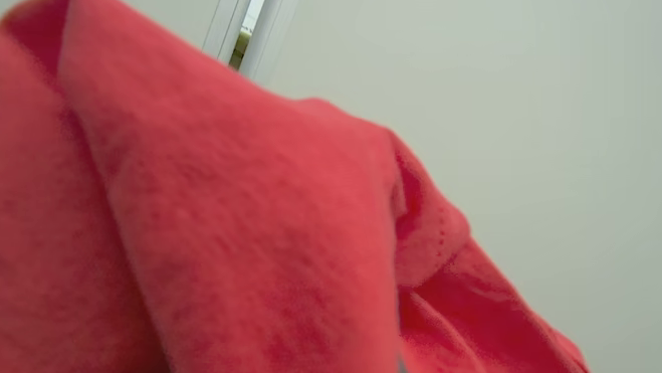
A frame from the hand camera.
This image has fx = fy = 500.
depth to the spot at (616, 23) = 787mm
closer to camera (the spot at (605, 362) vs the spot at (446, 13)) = the spot at (446, 13)
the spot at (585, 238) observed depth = 816mm
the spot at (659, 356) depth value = 952mm
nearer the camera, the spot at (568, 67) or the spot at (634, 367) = the spot at (568, 67)
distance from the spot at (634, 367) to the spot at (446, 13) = 774mm
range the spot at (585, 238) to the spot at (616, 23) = 338mm
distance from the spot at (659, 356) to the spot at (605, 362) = 173mm
